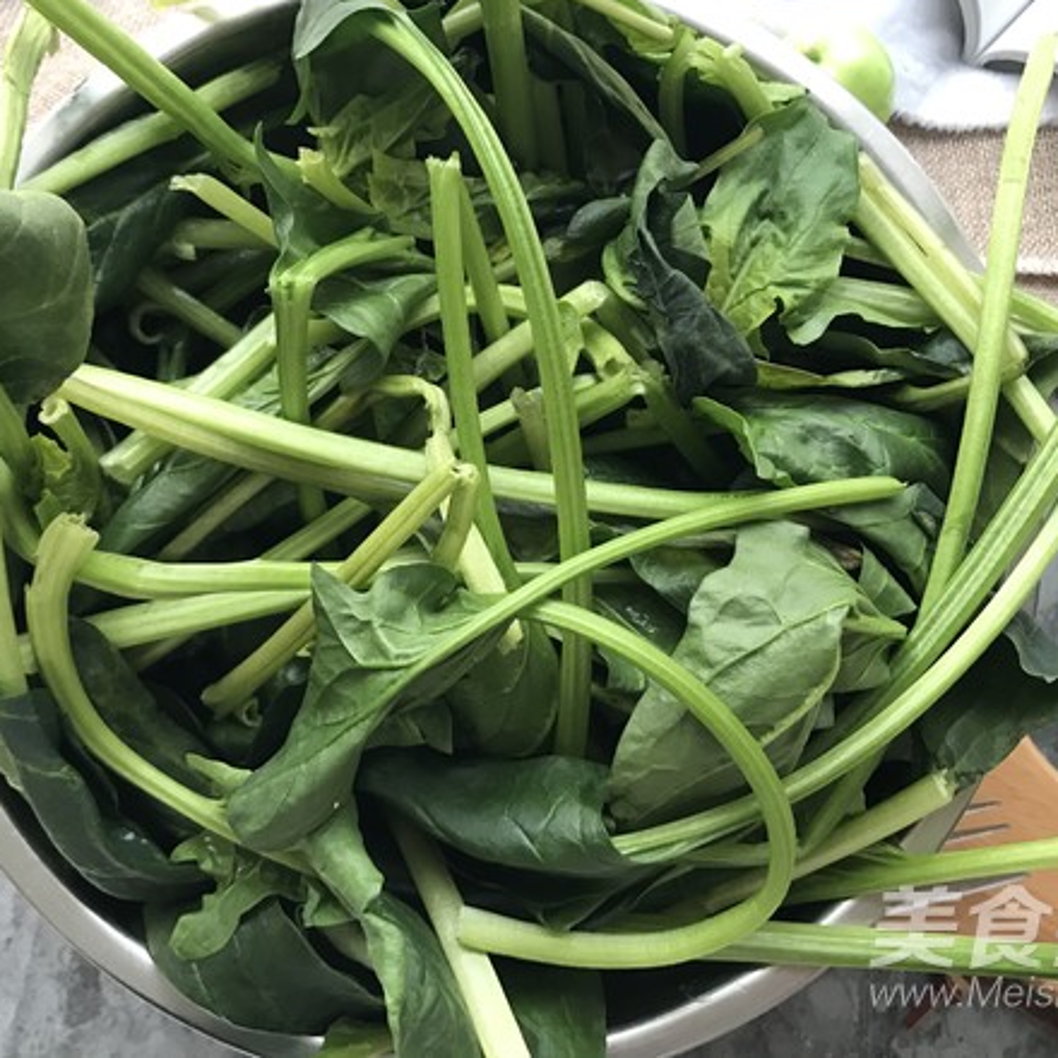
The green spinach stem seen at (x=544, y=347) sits 52 centimeters from the camera.
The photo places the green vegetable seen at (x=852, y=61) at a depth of 74 centimeters.
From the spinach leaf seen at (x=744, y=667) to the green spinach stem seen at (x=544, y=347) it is 9 centimeters.
